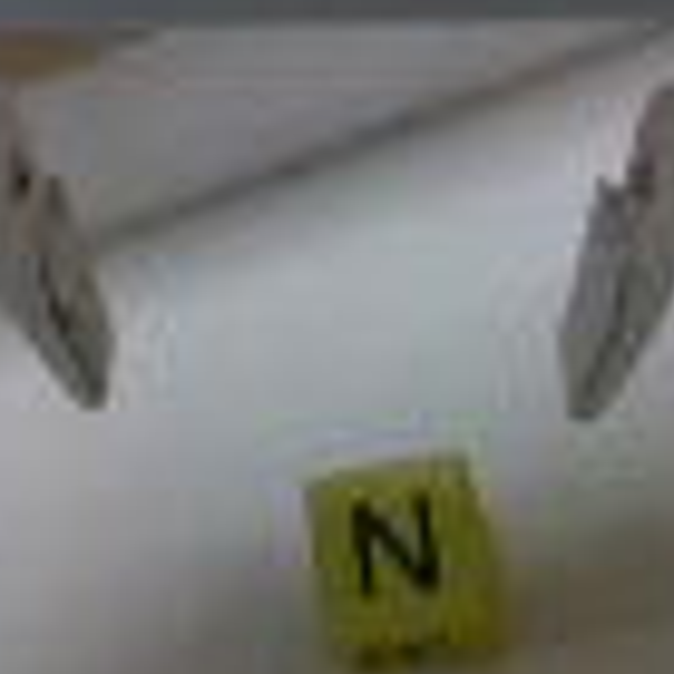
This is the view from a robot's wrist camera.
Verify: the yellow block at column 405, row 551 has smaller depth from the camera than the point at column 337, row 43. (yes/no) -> Yes
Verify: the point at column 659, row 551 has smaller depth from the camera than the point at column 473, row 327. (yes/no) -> Yes
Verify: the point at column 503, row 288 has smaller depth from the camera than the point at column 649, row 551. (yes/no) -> No
